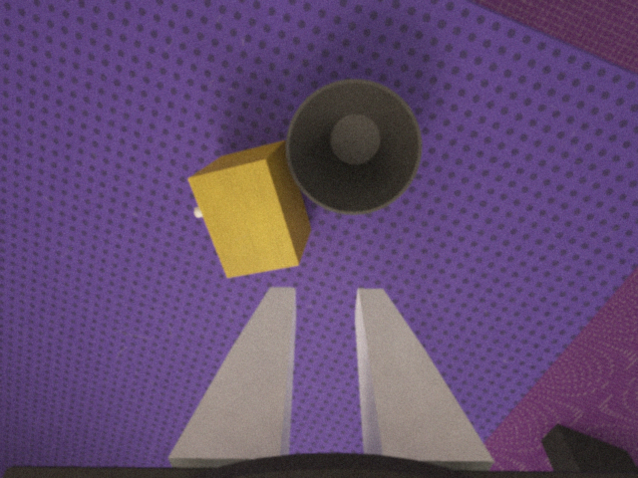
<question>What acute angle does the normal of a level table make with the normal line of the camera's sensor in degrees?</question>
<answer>26°</answer>
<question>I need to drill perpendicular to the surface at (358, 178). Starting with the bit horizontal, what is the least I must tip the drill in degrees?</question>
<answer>31°</answer>
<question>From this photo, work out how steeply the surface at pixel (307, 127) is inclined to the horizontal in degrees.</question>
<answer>59°</answer>
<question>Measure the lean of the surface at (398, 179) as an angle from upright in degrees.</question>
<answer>30°</answer>
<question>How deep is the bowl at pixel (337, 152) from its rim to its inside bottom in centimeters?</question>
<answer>4.3 centimetres</answer>
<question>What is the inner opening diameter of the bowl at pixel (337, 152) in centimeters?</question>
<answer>9.0 centimetres</answer>
